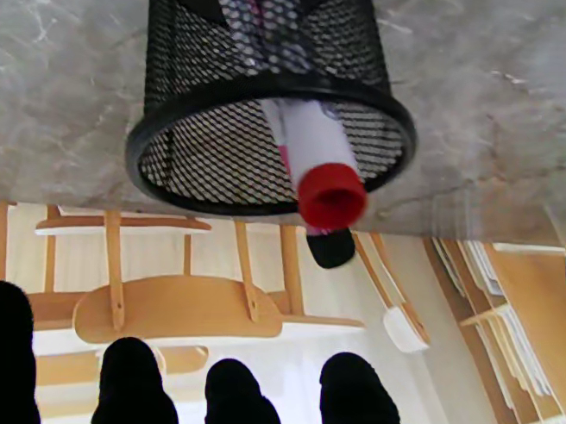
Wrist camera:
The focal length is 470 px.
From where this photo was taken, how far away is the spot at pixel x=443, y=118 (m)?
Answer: Roughly 0.319 metres from the viewpoint.
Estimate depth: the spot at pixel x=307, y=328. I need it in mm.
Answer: Roughly 445 millimetres from the viewpoint.
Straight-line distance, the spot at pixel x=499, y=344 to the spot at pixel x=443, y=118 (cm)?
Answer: Around 34.0 centimetres, point to point.
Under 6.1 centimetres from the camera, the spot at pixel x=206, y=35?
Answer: No
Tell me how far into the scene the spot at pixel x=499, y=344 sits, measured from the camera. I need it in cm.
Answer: Approximately 54.7 centimetres.
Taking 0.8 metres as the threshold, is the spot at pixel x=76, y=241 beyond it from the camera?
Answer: No
